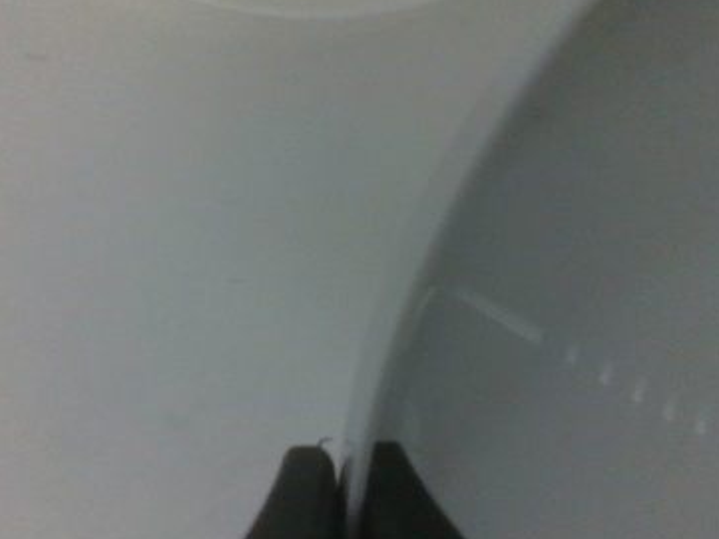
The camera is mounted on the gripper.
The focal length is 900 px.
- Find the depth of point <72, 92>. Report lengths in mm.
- 202 mm.
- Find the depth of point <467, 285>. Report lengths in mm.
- 121 mm.
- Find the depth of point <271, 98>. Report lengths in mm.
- 211 mm.
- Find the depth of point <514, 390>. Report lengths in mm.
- 125 mm.
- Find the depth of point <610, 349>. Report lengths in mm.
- 125 mm.
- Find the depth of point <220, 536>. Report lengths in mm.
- 217 mm.
